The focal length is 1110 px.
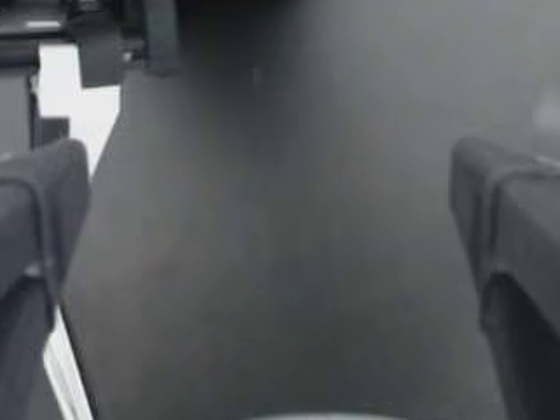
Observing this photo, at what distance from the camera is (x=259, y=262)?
46.8cm

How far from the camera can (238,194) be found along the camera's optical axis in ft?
1.63

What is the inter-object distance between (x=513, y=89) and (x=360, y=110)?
0.07 metres

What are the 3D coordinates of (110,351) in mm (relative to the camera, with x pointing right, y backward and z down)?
(-68, -450, 57)

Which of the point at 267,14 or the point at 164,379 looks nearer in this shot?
the point at 164,379

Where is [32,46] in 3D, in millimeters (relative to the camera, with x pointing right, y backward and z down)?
(-77, -344, -51)

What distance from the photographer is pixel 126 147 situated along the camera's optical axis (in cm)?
53.5

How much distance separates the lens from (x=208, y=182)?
0.51 metres

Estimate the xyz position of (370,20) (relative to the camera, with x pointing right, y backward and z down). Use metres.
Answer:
(0.046, -0.565, -0.097)

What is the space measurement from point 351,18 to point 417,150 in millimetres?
106

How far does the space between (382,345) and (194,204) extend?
118mm

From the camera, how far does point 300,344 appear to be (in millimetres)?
436

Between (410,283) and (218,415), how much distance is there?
93mm

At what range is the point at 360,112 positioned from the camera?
0.52 metres

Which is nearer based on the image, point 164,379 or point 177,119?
point 164,379

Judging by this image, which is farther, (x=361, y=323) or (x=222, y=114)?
(x=222, y=114)

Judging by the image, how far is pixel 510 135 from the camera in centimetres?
49.2

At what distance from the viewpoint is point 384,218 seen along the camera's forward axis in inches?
18.56

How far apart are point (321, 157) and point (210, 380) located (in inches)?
4.88

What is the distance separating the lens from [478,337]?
1.386ft
